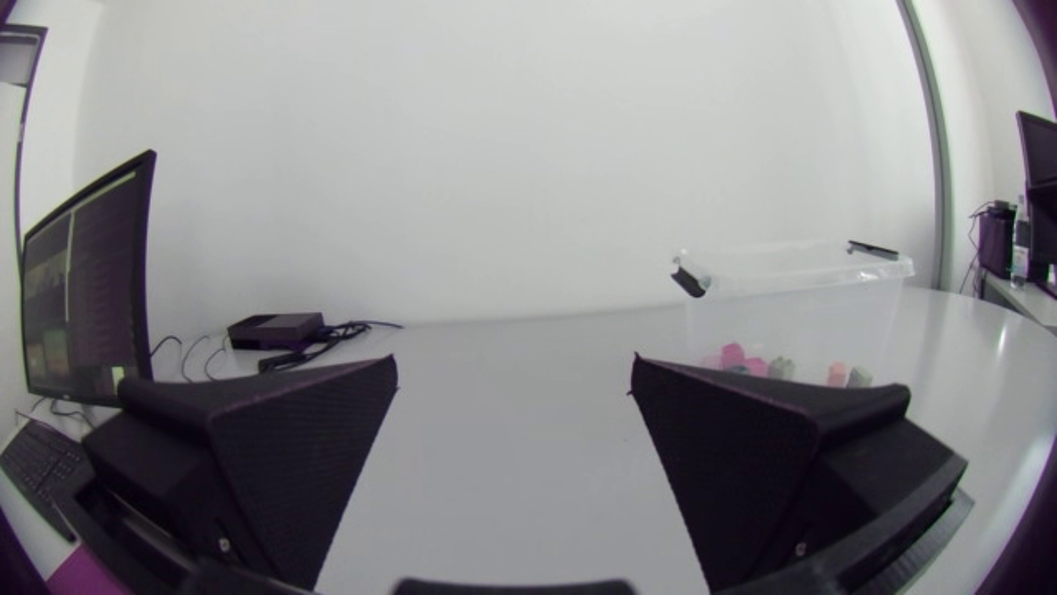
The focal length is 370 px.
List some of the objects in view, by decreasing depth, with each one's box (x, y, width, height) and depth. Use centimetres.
1. pink object: [722, 342, 23, 28], 30.3 cm
2. green object: [768, 357, 26, 23], 29.1 cm

